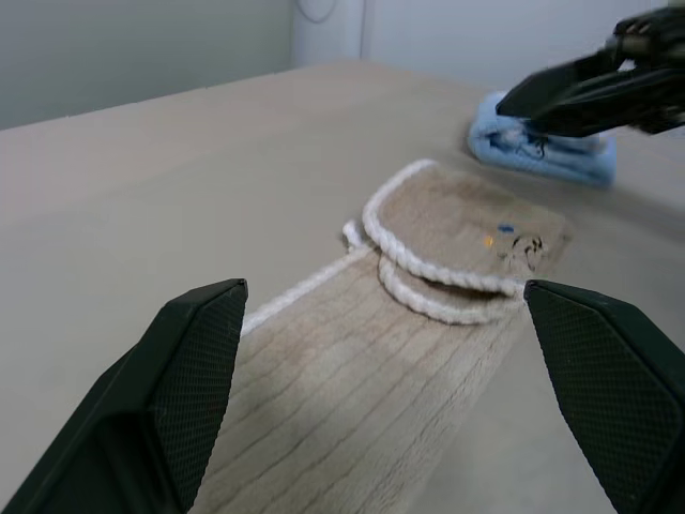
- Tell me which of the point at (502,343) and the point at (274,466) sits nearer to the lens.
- The point at (274,466)
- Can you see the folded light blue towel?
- Yes
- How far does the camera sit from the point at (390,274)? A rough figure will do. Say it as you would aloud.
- Twenty-four centimetres
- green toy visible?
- No
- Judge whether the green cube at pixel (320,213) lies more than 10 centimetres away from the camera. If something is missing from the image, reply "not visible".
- not visible
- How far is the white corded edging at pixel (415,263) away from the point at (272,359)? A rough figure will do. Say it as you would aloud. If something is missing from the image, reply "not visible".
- Ten centimetres
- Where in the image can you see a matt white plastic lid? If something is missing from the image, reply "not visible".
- not visible
